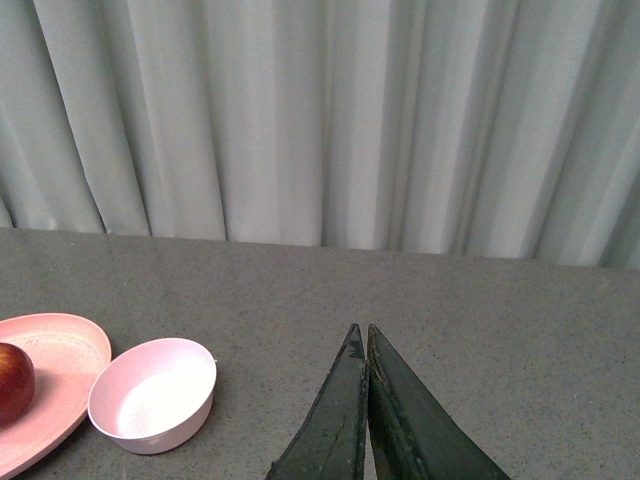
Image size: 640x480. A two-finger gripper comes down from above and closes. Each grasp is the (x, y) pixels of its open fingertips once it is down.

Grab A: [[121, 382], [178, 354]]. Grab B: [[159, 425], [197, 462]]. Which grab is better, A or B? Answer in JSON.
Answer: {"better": "B", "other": "finger_hits_object"}

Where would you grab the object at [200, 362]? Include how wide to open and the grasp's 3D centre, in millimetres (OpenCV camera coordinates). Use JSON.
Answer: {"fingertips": [[72, 418], [138, 401]], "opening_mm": 60, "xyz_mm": [-211, 162, 389]}

